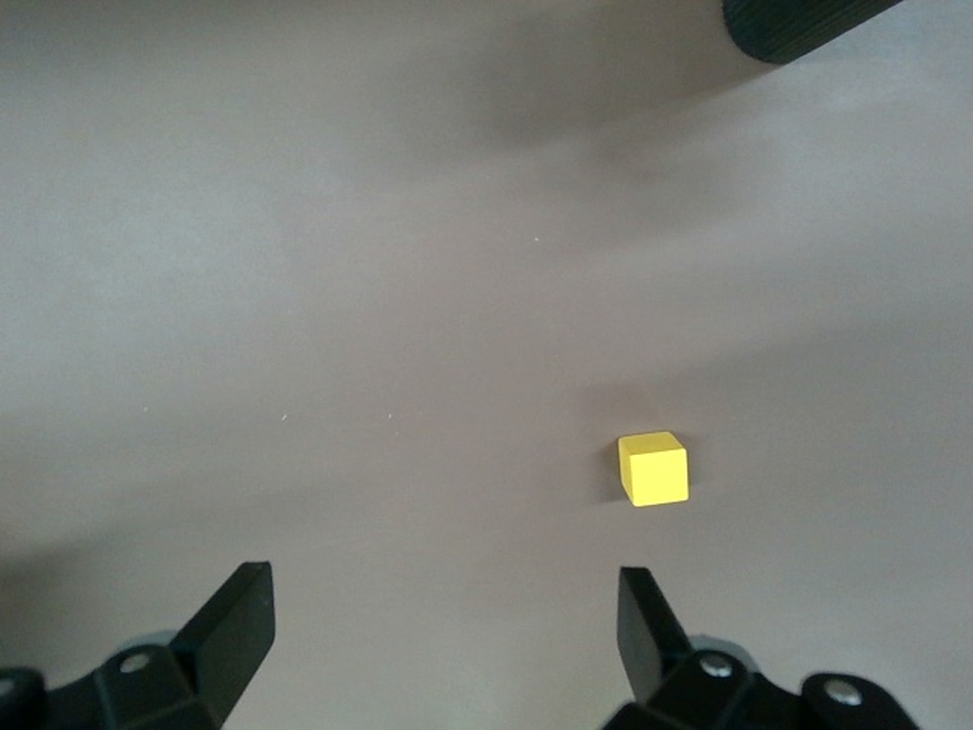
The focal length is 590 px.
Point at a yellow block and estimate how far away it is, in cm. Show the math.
Position in the image: (654, 463)
Edge pixels: (650, 434), (657, 504)
Span in pixels = sqrt((657 - 650)**2 + (504 - 434)**2) = 70 px
True span ~ 6.3 cm
Distance from the camera = focal length * true span / span in pixels = 590 * 6.3 / 70 = 53.1 cm
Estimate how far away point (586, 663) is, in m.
0.615
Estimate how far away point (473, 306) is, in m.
0.528
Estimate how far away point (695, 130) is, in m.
0.494
